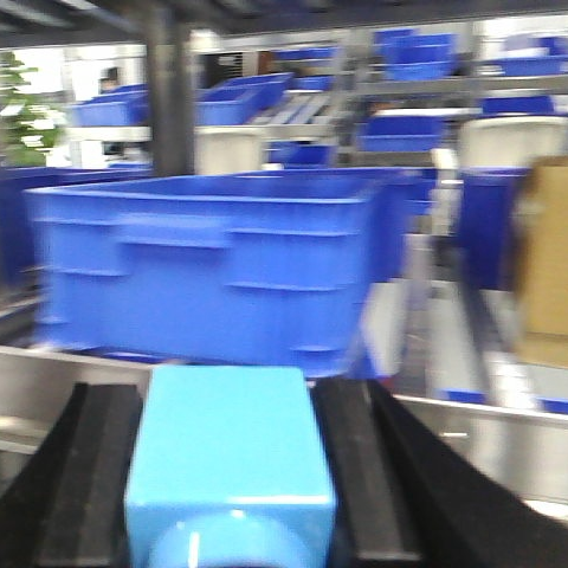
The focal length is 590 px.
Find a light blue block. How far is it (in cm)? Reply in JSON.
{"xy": [230, 454], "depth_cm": 8.6}
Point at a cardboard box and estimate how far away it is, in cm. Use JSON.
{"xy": [561, 255], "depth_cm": 50.4}
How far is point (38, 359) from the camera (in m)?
0.521
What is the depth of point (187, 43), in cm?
105.1
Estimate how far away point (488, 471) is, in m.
0.484
